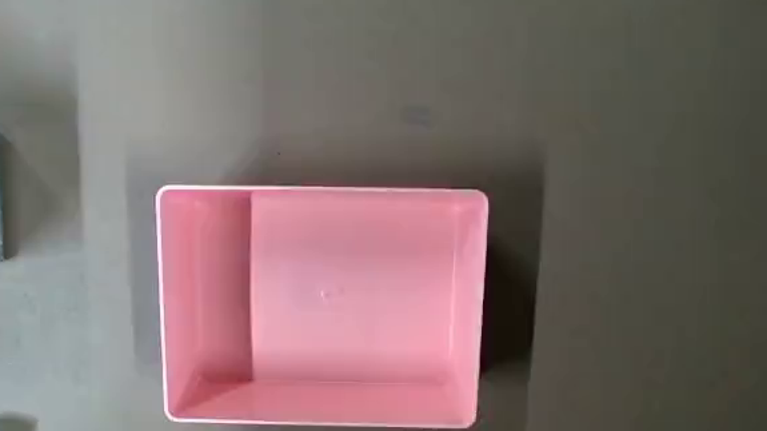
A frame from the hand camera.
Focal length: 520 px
will need to grip the pink box, how wide is it
In millimetres, please. Tell me briefly.
I'd say 320 mm.

Depth to the pink box, please. In millimetres, please. Tell me briefly.
Roughly 607 mm from the viewpoint.

